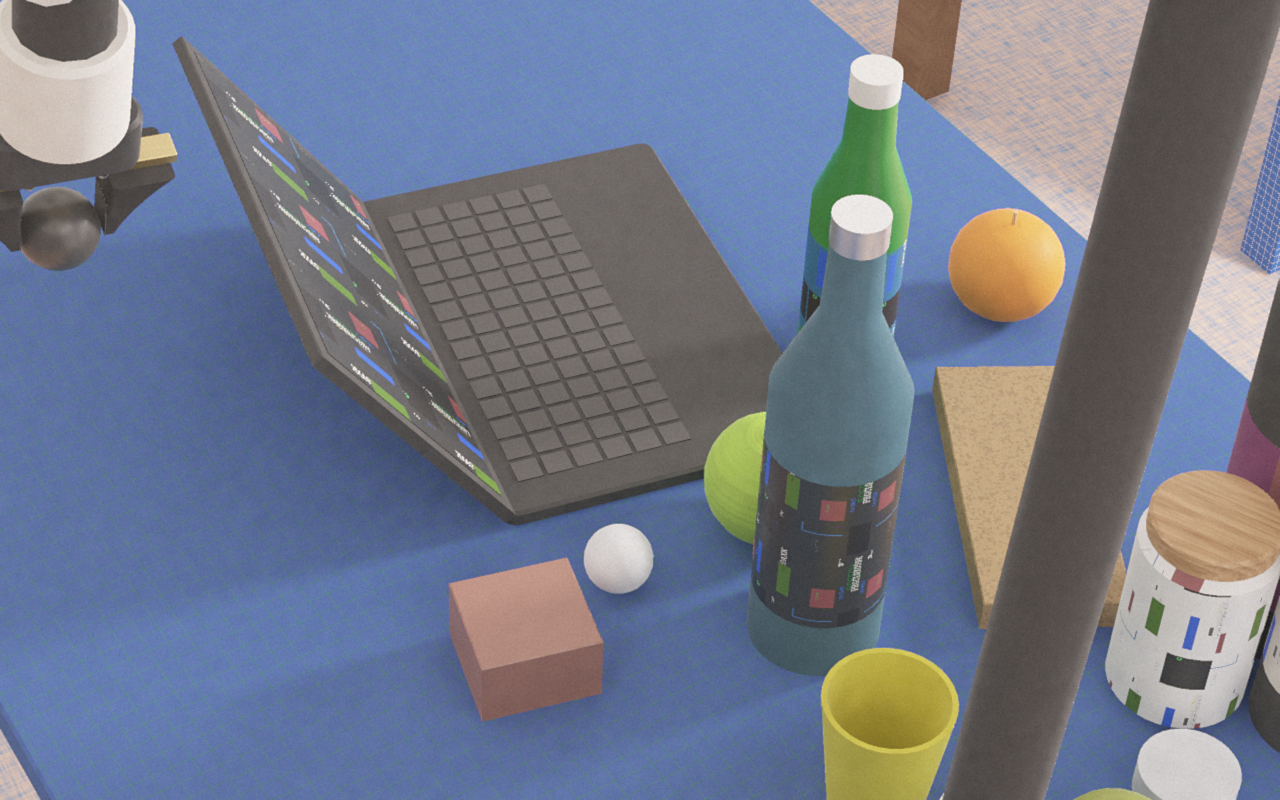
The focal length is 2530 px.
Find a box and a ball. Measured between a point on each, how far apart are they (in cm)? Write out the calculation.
Box: pixel (525, 639), depth ~ 137.3 cm
Ball: pixel (618, 558), depth ~ 143.2 cm
Difference in the image plane ~ 6.4 cm
Depth difference = 143.2 - 137.3 = 5.9 cm
Straight-line distance = sqrt(difference in the image plane**2 + depth difference**2) = sqrt(6.4**2 + 5.9**2) = 8.7 cm
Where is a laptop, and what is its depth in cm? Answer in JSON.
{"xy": [508, 312], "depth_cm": 161.6}
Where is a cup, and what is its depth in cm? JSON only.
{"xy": [885, 717], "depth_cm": 134.0}
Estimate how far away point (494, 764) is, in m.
1.36
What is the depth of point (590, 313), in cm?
161.9
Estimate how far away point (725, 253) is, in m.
1.69
